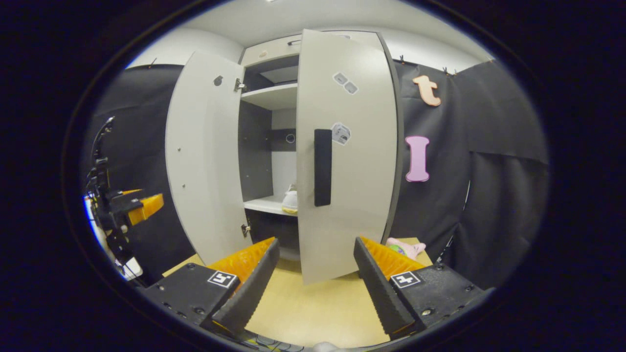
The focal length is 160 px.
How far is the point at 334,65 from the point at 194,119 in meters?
0.377

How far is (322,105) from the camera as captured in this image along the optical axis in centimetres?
27.7

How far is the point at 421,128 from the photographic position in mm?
762

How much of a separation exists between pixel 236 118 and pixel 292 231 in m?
0.586

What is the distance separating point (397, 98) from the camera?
311mm

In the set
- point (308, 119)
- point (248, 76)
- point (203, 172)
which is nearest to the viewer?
point (308, 119)

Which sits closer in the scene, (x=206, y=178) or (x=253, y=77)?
(x=206, y=178)

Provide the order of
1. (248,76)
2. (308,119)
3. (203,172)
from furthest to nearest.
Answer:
(248,76), (203,172), (308,119)

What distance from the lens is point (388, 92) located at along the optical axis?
30.8 cm

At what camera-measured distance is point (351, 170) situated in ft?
1.082

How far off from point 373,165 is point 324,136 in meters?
0.148

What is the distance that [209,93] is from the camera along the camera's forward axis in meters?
0.300

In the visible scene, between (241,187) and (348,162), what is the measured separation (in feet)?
1.312

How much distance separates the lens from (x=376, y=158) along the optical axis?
1.124ft

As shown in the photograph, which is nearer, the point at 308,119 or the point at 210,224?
the point at 308,119

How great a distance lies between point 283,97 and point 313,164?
380 millimetres

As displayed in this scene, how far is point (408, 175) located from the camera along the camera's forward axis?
840 mm

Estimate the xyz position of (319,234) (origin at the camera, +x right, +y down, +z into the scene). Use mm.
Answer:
(10, 146, 342)

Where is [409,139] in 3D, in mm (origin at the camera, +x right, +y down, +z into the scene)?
(584, -283, 802)

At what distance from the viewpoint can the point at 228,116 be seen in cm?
40.7

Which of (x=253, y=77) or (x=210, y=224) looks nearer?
(x=210, y=224)

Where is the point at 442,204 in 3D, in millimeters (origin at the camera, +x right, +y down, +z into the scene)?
(869, 193, 783)

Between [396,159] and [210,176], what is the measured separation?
51.0cm
